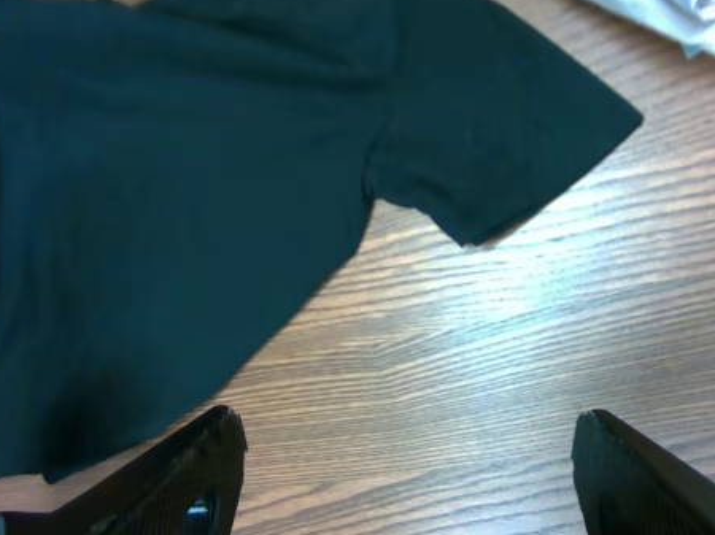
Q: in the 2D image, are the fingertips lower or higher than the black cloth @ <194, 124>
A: The fingertips are lower in the 2D image.
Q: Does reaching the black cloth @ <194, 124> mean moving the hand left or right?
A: Left!
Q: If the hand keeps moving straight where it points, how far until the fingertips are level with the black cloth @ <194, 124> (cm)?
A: Looks like 35.8 centimeters.
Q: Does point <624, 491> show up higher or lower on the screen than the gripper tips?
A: Point <624, 491> is lower in the photo.
